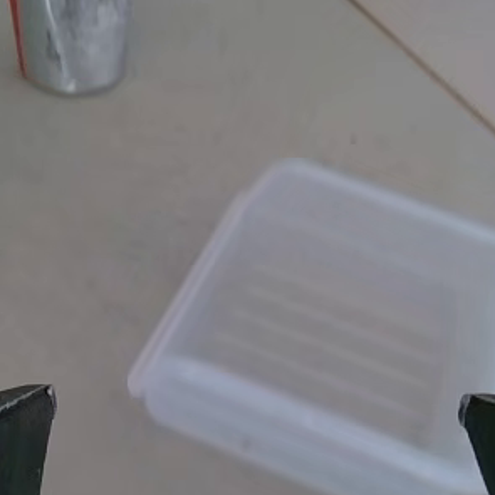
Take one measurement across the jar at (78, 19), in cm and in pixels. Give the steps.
Actual span ≈ 5.2 cm
Edge pixels: (12, 19), (128, 19)
Apparent span = 128 − 12 = 116 px
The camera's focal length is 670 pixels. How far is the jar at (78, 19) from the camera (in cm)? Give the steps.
Distance from the camera = focal length × actual span ÷ apparent span = 670 × 5.2 ÷ 116 = 30.0 cm
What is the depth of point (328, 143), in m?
0.323
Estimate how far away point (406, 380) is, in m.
0.243
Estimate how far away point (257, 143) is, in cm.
31.6
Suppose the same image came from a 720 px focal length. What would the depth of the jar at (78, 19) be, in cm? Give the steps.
Distance from the camera = focal length × actual span ÷ apparent span = 720 × 5.2 ÷ 116 = 32.3 cm
